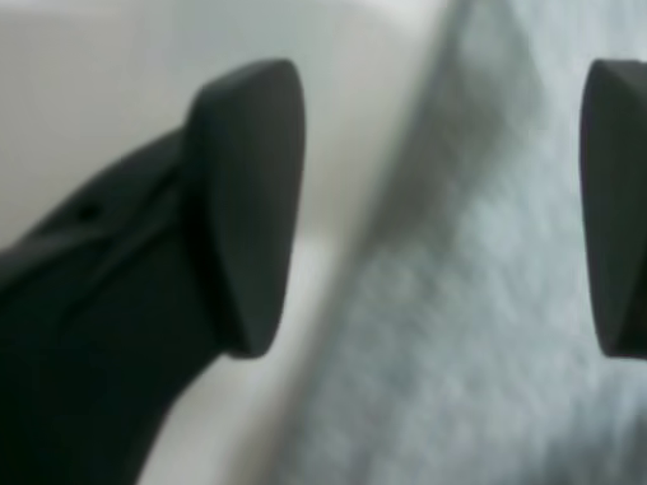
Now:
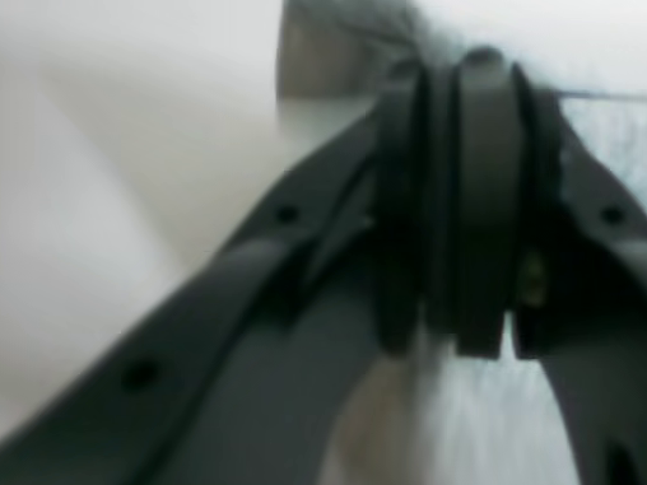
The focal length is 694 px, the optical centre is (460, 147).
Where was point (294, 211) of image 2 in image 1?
on the gripper
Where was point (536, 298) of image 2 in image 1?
on the gripper
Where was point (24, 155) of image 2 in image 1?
out of view
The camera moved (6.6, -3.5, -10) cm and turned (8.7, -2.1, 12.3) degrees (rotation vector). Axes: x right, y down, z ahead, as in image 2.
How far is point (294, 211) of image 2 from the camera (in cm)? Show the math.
In image 1: it moves with the camera, so can't triangulate
Estimated depth ~ 8.7 cm
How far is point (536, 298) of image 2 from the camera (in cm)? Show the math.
In image 1: it moves with the camera, so can't triangulate
Estimated depth ~ 9.8 cm
